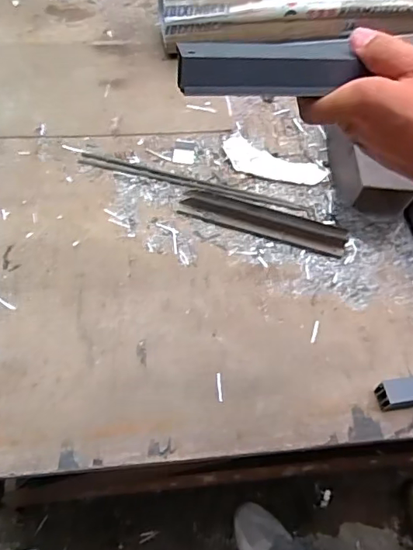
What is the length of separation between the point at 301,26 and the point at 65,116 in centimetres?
40.6

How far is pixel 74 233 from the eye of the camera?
0.672 m

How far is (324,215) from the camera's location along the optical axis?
0.728 m

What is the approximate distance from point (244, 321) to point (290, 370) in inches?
3.18

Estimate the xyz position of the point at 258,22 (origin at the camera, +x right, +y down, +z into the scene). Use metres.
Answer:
(0.082, -0.404, 0.800)

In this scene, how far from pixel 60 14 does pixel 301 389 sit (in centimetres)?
75.3

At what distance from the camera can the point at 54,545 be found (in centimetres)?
111.7

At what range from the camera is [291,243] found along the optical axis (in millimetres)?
698

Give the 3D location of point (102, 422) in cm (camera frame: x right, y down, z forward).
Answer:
(-11.2, 15.9, 55.3)

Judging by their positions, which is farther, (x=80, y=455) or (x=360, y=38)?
(x=80, y=455)

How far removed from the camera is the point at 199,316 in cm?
62.9

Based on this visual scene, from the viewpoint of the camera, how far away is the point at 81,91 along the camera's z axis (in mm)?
790

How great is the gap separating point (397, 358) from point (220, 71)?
42.5 cm

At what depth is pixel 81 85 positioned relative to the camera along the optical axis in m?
0.798

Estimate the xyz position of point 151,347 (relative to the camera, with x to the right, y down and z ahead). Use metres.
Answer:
(-0.065, 0.086, 0.602)

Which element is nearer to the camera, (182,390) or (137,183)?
(182,390)

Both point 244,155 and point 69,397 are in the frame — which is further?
point 244,155

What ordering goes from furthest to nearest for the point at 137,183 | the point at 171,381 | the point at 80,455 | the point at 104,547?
the point at 104,547 → the point at 137,183 → the point at 171,381 → the point at 80,455

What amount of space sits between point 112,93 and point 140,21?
192mm

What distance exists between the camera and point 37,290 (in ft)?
2.052

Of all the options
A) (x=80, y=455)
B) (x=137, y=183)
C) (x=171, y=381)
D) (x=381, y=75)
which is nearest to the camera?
(x=381, y=75)

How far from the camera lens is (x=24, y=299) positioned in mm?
616

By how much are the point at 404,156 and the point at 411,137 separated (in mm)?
16
